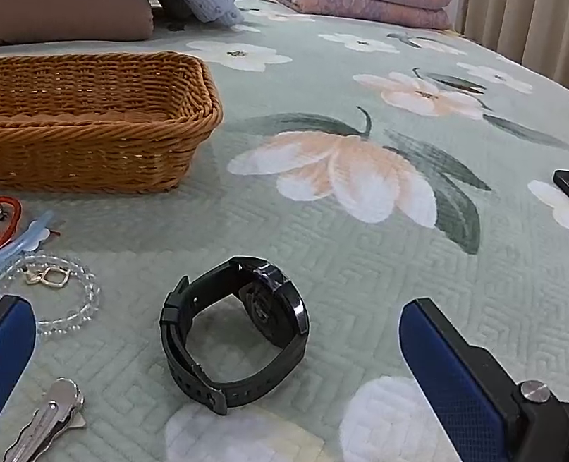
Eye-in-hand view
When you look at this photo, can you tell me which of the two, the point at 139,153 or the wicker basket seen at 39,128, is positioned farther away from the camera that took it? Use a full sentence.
Depth comparison of the point at 139,153 and the wicker basket seen at 39,128: the farther is the point at 139,153.
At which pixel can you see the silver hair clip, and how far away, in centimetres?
42,429, 14.2 cm
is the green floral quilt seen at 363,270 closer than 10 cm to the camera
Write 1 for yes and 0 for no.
0
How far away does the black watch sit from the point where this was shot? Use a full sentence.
The black watch sits 20.6 cm from the camera.
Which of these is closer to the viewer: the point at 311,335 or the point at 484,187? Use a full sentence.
Of the point at 311,335 and the point at 484,187, the shallower in depth is the point at 311,335.
